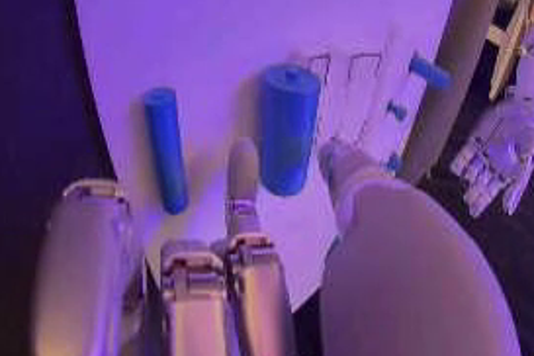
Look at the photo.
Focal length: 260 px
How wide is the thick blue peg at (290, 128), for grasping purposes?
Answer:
About 29 millimetres, judging by the image.
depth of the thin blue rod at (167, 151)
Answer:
Depth: 103 millimetres.
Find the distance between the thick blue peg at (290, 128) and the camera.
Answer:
Approximately 134 millimetres.
